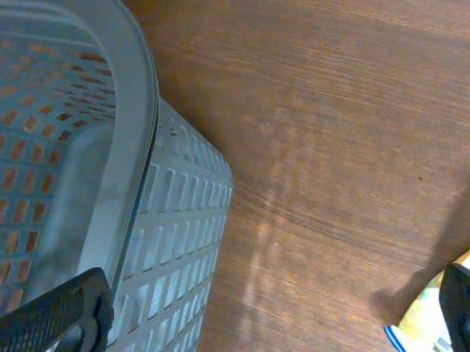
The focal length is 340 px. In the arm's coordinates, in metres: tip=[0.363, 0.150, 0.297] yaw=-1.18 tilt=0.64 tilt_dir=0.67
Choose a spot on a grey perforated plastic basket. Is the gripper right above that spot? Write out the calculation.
Grey perforated plastic basket: pixel (88, 181)
Spot straight below the gripper: (329, 236)
Offset right in the image: about -0.307 m
Offset up in the image: about 0.066 m
Image right, in the arm's axes = (cos(yaw), sin(yaw)) = (cos(-1.18), sin(-1.18)) = (0.381, -0.925)
Image up, in the arm's axes = (-sin(yaw), cos(yaw)) = (0.925, 0.381)
Move = offset right * image right + offset up * image up = -0.307 * (0.381, -0.925) + 0.066 * (0.925, 0.381) = (-0.056, 0.309) m
Goal = tip + move = (0.363, 0.150) + (-0.056, 0.309) = (0.307, 0.459) m
Length of the move = sqrt((-0.056)^2 + 0.309^2) = 0.314 m
Lined up (within 0.02 m)? 0.314 >= 0.02, so no
